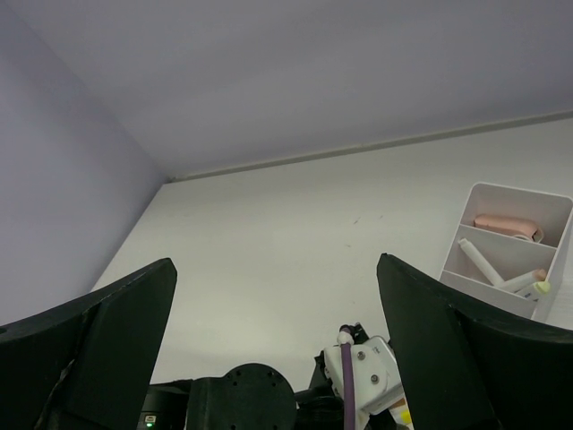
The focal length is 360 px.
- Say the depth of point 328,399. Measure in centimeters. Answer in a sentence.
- The z-distance from the camera to point 328,399 is 29.7 centimeters.
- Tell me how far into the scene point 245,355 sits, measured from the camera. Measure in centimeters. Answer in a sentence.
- The distance from the camera to point 245,355 is 53.6 centimeters.
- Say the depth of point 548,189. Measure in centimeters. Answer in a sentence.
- The camera is separated from point 548,189 by 50.0 centimeters.
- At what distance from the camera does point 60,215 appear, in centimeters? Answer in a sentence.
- The depth of point 60,215 is 81.8 centimeters.
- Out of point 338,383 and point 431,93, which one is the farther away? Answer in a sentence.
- From the camera's viewpoint, the farther of point 338,383 and point 431,93 is point 431,93.
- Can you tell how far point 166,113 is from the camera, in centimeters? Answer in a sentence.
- The distance between the camera and point 166,113 comes out to 88.0 centimeters.
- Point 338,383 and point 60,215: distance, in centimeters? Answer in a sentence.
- A string stretched from point 338,383 to point 60,215 would measure 80.3 centimeters.
